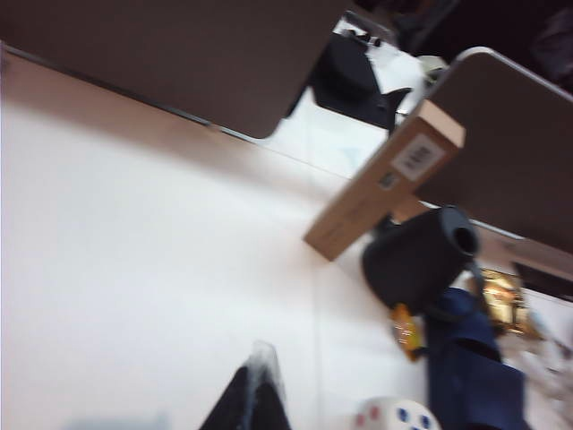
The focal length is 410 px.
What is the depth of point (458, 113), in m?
0.681
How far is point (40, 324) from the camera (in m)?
0.447
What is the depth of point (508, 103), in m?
0.661
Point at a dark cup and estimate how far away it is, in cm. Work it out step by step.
Position in the image: (415, 257)
Opposite edges: (375, 294), (466, 217)
Span in the image = √((466 − 375)² + (294 − 217)²) = 119 px
Actual span ≈ 19.2 cm
Distance from the camera = focal length × actual span ÷ span in the image = 410 × 19.2 ÷ 119 = 66.2 cm
